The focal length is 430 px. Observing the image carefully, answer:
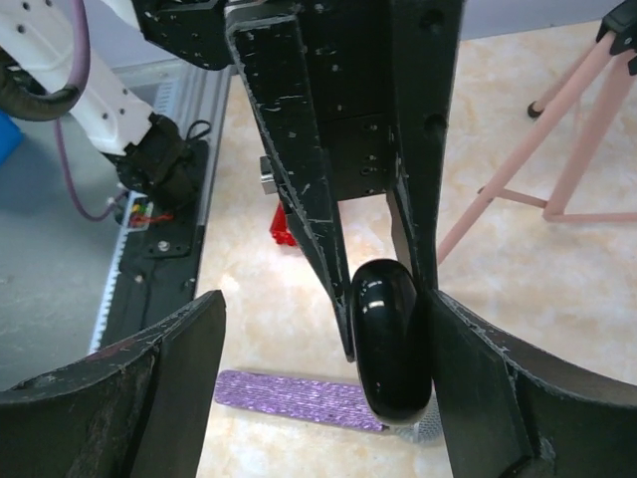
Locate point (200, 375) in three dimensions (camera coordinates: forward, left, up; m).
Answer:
(0.120, 0.033, -0.038)

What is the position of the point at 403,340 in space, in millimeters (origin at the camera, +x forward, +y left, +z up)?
(128, -26, -30)

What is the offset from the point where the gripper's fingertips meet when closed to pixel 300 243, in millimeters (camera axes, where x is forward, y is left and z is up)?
(46, 10, 19)

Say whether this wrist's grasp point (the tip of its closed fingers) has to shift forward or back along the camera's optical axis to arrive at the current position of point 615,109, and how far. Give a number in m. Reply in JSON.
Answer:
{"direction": "forward", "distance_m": 0.176}

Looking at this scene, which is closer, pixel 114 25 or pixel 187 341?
pixel 187 341

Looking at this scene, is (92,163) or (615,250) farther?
(92,163)

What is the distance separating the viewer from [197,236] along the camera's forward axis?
23.52 inches

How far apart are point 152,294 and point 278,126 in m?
0.48

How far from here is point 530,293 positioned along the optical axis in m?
0.47

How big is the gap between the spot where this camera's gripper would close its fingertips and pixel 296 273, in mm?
394

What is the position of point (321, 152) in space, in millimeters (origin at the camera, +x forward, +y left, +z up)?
(144, -1, 29)

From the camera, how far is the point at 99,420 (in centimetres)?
6.8

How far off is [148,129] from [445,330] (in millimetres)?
479

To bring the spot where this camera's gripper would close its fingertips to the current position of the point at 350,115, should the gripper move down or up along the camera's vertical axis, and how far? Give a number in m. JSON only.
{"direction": "up", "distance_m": 0.068}

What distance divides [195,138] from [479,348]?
65.4cm

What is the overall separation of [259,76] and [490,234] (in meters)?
0.44

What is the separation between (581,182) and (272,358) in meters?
0.43

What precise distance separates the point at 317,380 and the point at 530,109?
0.45 meters

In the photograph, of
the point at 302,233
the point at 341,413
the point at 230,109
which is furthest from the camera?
the point at 230,109

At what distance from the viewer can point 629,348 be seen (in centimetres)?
41.9

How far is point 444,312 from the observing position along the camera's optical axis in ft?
0.40

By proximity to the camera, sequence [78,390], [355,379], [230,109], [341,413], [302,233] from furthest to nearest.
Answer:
[230,109], [355,379], [341,413], [302,233], [78,390]

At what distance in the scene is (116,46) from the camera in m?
0.77

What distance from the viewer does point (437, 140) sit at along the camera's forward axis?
143 mm

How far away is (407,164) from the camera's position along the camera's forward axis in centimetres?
14.5

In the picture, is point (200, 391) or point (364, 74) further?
point (364, 74)

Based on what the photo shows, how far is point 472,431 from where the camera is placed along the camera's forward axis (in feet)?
0.32
